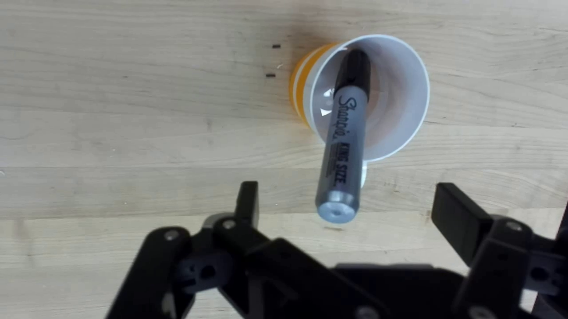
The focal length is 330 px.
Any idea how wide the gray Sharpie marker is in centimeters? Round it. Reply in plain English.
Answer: From the image, the width of the gray Sharpie marker is estimated at 2 centimeters.
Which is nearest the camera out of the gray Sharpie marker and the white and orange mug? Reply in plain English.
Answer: Comparing the gray Sharpie marker with the white and orange mug, the nearer to the camera is the gray Sharpie marker.
